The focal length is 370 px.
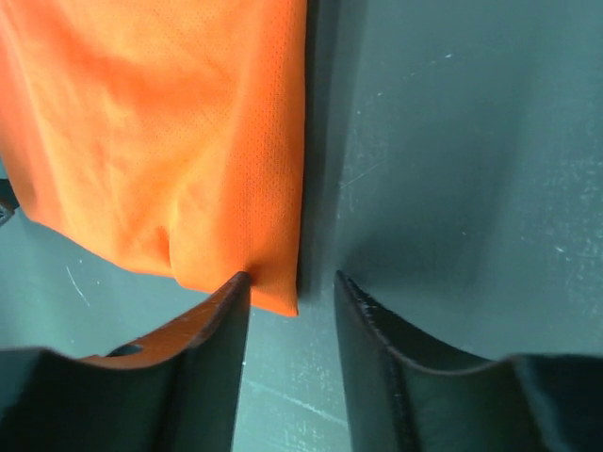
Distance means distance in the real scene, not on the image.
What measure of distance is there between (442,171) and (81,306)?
27.9 cm

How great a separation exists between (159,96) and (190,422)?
0.130 meters

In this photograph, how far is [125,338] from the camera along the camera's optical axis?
10.17 inches

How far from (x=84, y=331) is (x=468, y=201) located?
0.299 metres

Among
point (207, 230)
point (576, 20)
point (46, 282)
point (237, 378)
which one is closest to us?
point (576, 20)

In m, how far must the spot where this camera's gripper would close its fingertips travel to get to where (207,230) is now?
0.040

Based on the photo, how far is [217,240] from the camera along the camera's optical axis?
0.149m

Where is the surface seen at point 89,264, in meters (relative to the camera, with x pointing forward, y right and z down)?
(0.255, -0.147, 0.024)

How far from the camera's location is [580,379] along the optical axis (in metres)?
0.033

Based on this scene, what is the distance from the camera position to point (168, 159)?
6.17 inches

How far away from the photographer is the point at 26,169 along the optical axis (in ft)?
0.783

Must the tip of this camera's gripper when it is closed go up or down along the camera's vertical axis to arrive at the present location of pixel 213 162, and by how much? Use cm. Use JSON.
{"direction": "up", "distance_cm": 4.6}

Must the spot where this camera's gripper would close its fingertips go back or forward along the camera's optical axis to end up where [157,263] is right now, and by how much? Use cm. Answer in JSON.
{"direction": "forward", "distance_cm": 2.8}

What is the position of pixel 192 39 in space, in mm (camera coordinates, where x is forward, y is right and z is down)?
(136, -40, -71)

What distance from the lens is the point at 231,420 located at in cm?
10.6

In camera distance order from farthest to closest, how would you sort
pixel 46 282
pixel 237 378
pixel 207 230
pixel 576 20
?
pixel 46 282 → pixel 207 230 → pixel 237 378 → pixel 576 20

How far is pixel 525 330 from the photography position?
0.391 feet

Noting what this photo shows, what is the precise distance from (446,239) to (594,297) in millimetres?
44

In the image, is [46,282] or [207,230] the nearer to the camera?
[207,230]

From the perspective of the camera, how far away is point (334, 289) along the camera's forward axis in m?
0.147

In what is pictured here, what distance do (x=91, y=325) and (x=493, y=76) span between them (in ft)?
0.992

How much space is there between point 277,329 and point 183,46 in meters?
0.128

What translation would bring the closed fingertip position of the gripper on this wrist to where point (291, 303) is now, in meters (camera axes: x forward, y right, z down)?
(0.007, 0.000, 0.011)

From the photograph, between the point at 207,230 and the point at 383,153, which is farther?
the point at 207,230

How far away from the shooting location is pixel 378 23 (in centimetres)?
11.6

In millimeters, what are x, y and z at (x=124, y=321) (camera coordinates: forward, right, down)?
(252, -122, 64)

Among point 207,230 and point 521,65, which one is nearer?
point 521,65
